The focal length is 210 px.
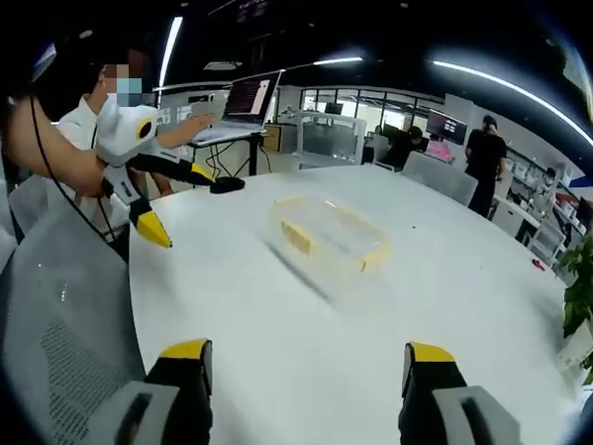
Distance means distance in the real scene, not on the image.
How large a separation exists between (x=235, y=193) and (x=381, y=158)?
7.703 ft

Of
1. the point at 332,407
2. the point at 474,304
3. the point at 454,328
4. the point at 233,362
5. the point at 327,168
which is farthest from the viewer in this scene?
the point at 327,168

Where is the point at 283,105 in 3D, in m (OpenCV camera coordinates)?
(-0.384, -3.298, 5.188)

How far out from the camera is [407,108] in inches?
169.39

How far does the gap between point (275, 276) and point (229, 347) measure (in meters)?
0.129

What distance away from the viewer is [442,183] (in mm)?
904

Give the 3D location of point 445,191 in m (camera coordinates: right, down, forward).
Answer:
(0.784, -0.183, 0.888)

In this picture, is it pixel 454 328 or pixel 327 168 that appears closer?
pixel 454 328

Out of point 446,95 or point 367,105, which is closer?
point 446,95

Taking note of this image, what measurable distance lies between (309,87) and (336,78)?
0.806m

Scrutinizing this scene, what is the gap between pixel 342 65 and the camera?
14.408ft

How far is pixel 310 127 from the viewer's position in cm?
128.6

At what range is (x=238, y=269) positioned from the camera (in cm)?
30.0

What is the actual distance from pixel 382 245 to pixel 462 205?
88.1cm

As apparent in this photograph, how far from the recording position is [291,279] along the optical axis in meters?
0.291

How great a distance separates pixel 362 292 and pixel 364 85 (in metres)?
5.888

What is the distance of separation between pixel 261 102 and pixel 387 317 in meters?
0.768

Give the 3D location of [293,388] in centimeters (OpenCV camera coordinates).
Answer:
(-0.5, 15.8, 15.4)

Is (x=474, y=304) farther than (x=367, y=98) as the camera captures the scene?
No

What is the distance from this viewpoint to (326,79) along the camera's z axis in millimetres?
4796

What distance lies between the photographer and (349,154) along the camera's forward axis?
1300 mm

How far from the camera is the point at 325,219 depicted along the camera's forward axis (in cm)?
36.8

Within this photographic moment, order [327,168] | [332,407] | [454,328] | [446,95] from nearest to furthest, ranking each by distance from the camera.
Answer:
[332,407], [454,328], [327,168], [446,95]
